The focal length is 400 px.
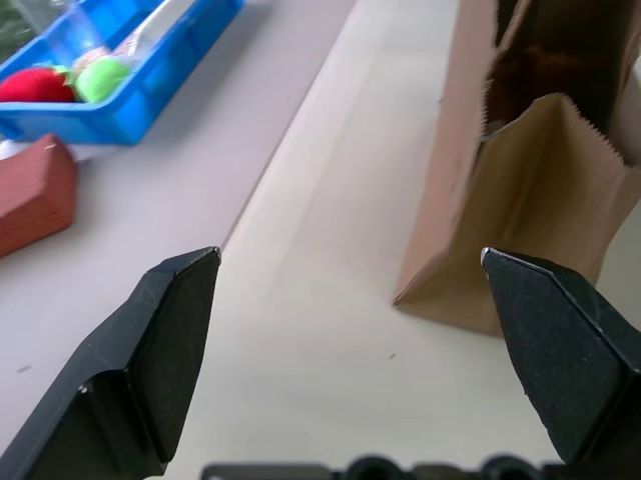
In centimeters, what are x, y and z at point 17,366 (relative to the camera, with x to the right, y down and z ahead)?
(-21.7, 8.7, 28.8)

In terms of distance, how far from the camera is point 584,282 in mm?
76

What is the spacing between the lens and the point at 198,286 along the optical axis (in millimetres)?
86

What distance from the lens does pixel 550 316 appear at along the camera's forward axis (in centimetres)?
7.7

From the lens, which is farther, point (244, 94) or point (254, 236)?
point (244, 94)

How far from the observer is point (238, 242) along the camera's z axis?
307 millimetres

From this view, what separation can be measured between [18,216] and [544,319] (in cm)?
39.5

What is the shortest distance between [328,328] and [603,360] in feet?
0.629

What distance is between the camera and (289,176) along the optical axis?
336mm

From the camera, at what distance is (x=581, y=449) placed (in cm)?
6.7

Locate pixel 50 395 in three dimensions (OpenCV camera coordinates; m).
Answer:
(-0.039, 0.022, 0.058)

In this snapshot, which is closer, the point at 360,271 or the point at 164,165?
the point at 360,271

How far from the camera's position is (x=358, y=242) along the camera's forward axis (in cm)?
28.1

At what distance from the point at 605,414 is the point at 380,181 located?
0.852 ft

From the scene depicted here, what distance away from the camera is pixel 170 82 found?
17.28 inches

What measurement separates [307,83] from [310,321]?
0.263m

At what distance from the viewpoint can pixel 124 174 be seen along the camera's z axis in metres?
0.388

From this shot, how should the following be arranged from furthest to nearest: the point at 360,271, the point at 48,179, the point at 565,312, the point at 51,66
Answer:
the point at 51,66, the point at 48,179, the point at 360,271, the point at 565,312

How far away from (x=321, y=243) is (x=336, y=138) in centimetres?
11.4

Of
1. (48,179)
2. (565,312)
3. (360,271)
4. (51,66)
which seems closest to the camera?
(565,312)

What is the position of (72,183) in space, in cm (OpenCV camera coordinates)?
(-23.6, -6.2, 38.2)

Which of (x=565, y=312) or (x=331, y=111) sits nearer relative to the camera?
(x=565, y=312)

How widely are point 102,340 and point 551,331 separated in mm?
80
